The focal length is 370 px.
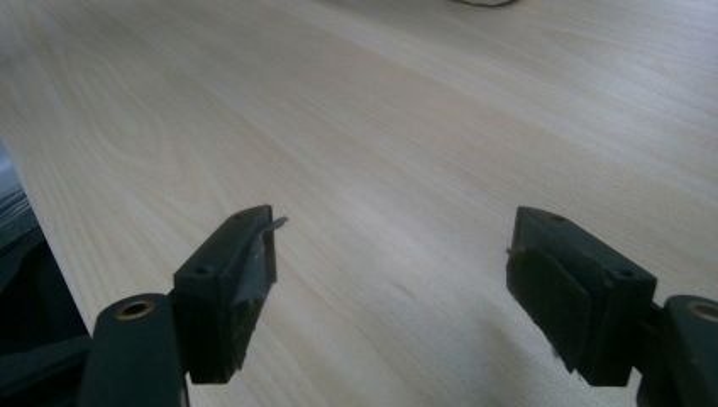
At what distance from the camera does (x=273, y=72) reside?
0.221 meters

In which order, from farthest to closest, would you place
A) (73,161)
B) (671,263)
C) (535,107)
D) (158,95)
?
(158,95), (73,161), (535,107), (671,263)

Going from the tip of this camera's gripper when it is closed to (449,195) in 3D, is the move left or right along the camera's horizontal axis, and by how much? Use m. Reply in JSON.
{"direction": "right", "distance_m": 0.029}

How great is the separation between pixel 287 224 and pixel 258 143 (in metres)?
0.054

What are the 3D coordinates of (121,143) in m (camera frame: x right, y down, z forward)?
(-0.135, -0.034, 0.208)

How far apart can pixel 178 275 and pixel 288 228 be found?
0.307ft

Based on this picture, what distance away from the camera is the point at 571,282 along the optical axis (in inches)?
2.90

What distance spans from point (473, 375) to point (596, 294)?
0.202ft

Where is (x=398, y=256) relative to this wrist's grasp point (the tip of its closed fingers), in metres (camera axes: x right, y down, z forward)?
(0.007, 0.014, 0.030)

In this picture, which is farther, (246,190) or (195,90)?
(195,90)

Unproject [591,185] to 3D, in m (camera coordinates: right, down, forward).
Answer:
(0.093, -0.007, 0.145)

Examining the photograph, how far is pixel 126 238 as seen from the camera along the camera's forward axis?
17.0 cm

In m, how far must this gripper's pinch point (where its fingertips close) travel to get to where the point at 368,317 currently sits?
0.040

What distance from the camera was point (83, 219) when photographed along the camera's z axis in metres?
0.181

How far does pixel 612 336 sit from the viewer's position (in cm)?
6.7

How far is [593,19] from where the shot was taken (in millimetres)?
199

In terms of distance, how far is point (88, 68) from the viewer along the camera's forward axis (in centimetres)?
26.0

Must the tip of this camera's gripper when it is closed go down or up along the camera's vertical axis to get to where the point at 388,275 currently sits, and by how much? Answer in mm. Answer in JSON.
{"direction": "down", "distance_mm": 21}

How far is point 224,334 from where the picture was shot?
0.067 meters

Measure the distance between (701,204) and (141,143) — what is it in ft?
0.853

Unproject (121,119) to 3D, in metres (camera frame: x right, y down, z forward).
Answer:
(-0.143, -0.050, 0.221)

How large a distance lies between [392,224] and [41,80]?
0.282 metres

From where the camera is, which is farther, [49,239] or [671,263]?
[49,239]

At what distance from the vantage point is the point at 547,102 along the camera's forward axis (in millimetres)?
173

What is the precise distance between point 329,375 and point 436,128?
117 mm

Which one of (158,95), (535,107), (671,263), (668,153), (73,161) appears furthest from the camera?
(158,95)

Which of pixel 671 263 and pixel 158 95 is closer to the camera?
pixel 671 263
